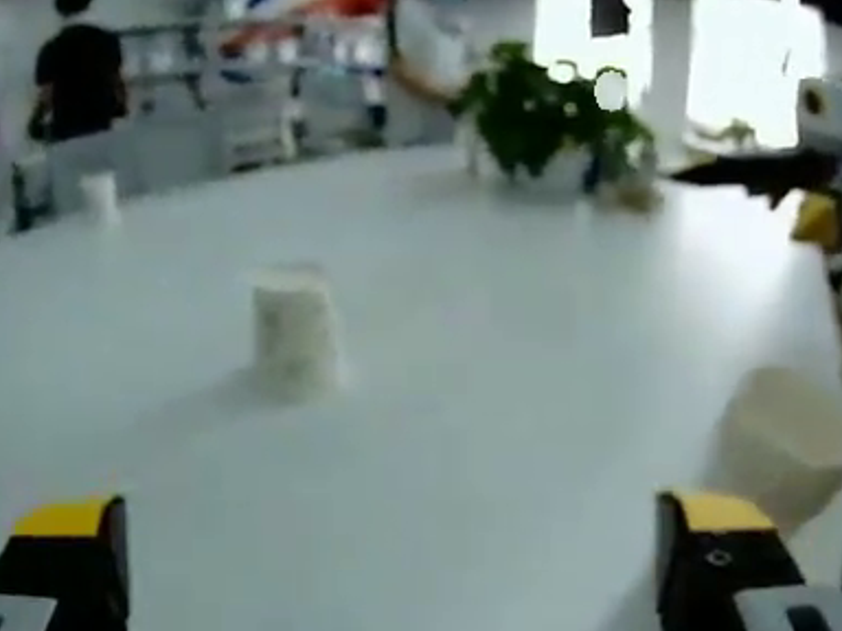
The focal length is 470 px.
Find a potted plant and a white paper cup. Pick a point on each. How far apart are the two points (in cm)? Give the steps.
Potted plant: pixel (538, 119), depth ≈ 73.9 cm
White paper cup: pixel (299, 364), depth ≈ 31.4 cm
Difference in the image plane ≈ 49.0 cm
Depth difference = 73.9 − 31.4 = 42.5 cm
Total distance = √(difference in the image plane² + depth difference²) = √(49.0² + 42.5²) = 64.9 cm
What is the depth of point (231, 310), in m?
0.447
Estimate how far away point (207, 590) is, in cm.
18.5
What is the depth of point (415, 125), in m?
1.524
